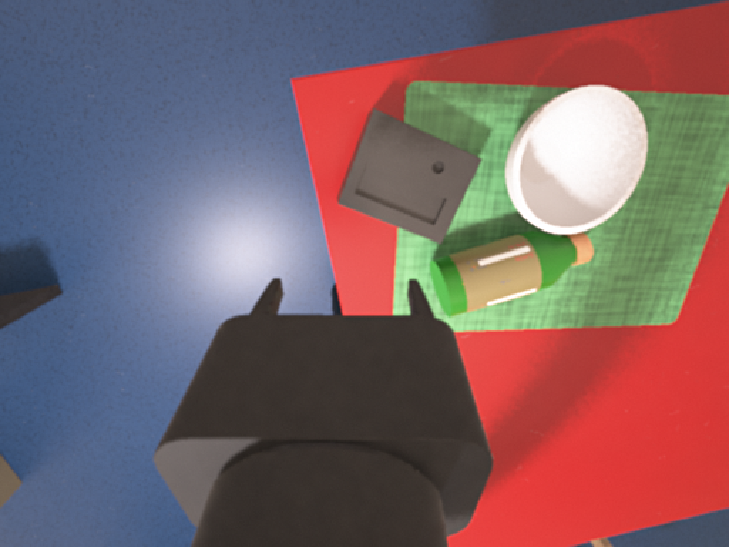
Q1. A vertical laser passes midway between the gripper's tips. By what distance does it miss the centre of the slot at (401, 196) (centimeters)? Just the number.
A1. 6.1

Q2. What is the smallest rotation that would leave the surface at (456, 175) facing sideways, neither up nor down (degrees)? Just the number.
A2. 90

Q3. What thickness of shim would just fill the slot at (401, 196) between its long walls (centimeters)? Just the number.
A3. 2.3

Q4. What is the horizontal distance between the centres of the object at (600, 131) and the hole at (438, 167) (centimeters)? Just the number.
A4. 10.8

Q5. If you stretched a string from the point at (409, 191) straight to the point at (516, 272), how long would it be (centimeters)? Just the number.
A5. 11.5

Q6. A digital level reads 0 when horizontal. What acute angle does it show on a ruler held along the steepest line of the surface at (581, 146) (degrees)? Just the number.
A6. 47

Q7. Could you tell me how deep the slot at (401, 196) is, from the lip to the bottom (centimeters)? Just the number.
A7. 0.4

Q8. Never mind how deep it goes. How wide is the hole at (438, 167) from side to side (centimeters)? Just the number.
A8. 1.0

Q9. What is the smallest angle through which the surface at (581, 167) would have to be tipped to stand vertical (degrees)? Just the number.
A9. 42

